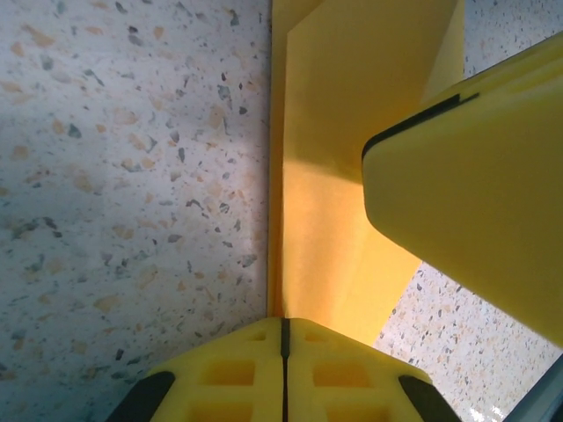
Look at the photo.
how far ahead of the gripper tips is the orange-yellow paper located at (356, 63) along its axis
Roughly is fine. 4 centimeters
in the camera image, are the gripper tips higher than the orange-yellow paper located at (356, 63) no
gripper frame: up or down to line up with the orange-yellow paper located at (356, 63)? up
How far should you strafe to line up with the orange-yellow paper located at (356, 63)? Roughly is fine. 2 centimeters right
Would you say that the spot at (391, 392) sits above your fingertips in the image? no
